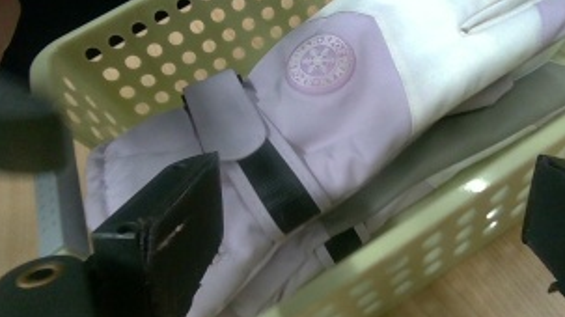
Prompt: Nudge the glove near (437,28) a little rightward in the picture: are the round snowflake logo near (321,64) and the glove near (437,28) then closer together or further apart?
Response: further apart

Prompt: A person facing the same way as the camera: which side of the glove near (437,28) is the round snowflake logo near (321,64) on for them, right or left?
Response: left

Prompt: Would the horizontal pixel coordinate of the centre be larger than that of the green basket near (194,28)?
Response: yes

